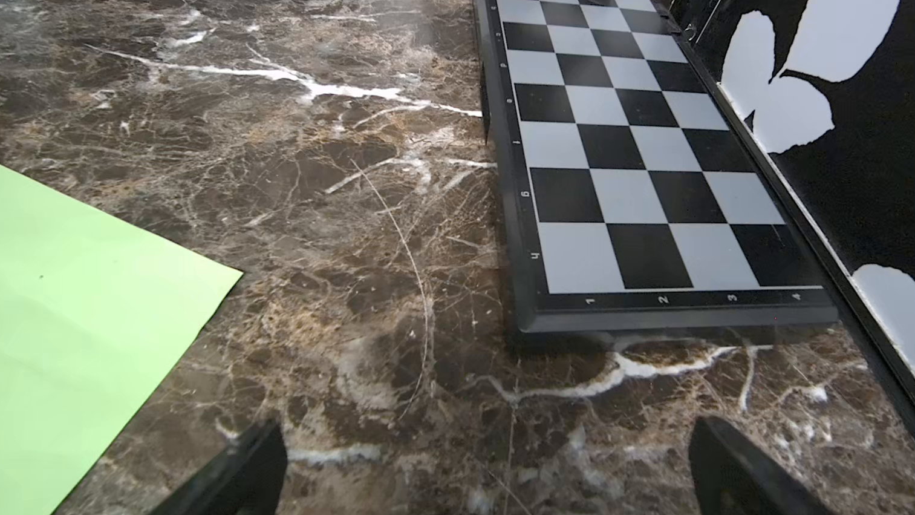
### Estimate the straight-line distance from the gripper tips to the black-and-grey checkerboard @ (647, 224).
13.5cm

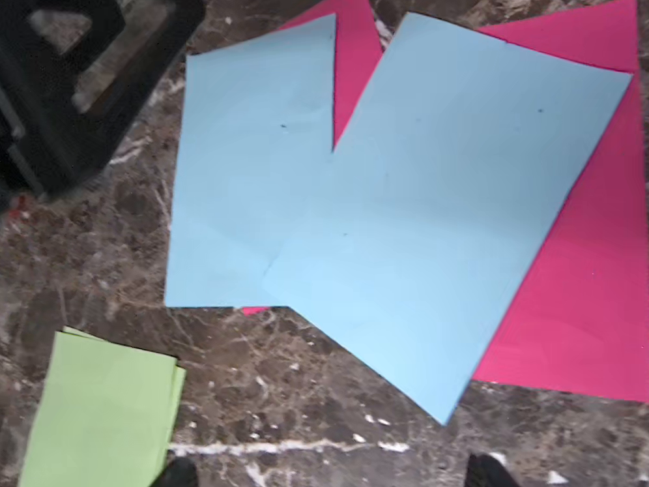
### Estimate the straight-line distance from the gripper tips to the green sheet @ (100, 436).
33.6cm

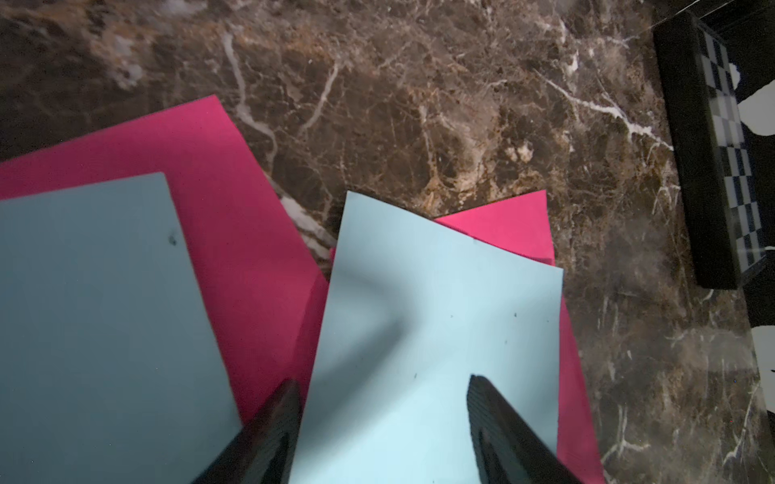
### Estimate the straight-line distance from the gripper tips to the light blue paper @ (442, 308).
5.1cm

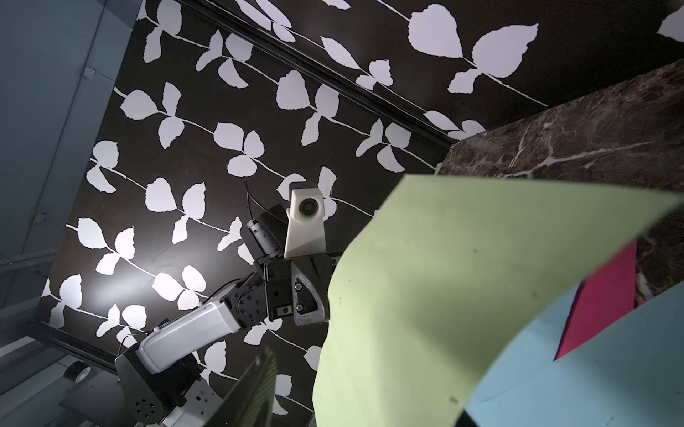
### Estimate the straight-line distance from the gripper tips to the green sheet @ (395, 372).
2.2cm

